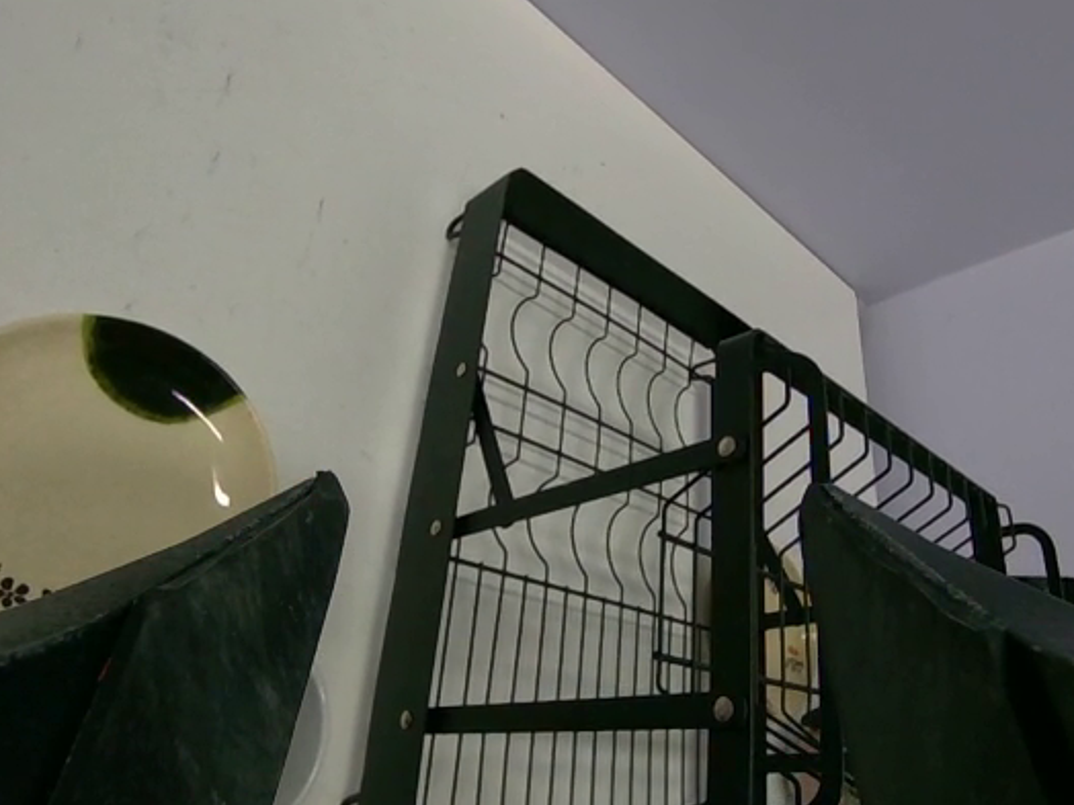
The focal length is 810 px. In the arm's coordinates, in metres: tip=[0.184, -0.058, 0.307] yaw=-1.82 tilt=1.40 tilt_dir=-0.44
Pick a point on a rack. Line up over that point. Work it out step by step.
Rack: pixel (585, 580)
Going straight down, the gripper lands at: (67, 640)
Error right in the image ≈ 0.302 m
Error up in the image ≈ 0.076 m
Image right, in the arm's axes = (cos(yaw), sin(yaw)) = (cos(-1.82), sin(-1.82)) = (-0.247, -0.969)
Image up, in the arm's axes = (-sin(yaw), cos(yaw)) = (0.969, -0.247)
Move = error right * image right + error up * image up = 0.302 * (-0.247, -0.969) + 0.076 * (0.969, -0.247) = (-0.001, -0.311) m
New position = tip + move = (0.184, -0.058) + (-0.001, -0.311) = (0.183, -0.369) m
Distance to move = sqrt((-0.001)^2 + (-0.311)^2) = 0.311 m
Lined up before the move (within 0.02 m)? 0.311 >= 0.02, so no
